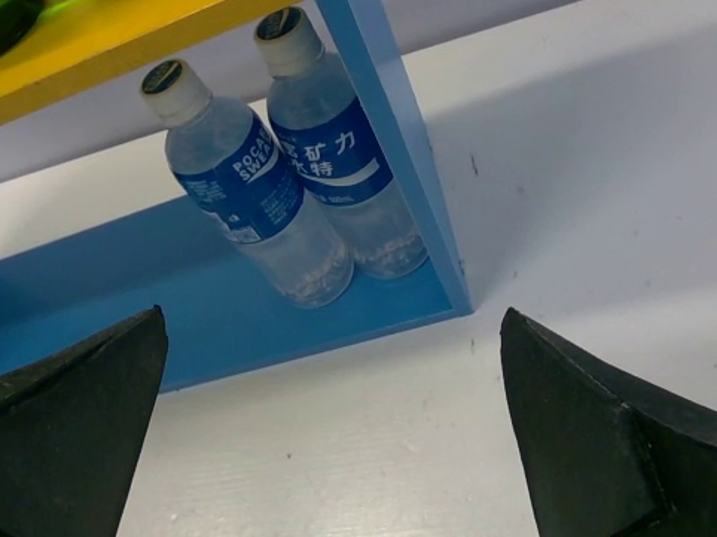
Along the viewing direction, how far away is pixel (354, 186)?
34.8 cm
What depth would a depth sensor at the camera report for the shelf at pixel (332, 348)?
43.8 cm
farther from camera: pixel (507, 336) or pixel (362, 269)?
pixel (362, 269)
